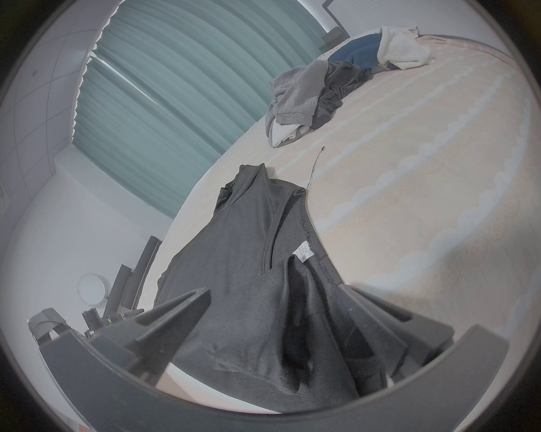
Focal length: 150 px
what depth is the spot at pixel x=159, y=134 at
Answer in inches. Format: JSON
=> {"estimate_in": 53.0}
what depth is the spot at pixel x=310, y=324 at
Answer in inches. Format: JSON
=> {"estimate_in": 3.4}
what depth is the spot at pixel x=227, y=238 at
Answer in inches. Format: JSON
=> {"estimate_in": 10.1}
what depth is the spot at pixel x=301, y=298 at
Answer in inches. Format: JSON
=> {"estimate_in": 4.0}
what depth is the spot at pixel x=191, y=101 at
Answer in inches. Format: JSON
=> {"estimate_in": 45.2}
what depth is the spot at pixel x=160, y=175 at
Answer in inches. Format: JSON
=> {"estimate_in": 69.4}
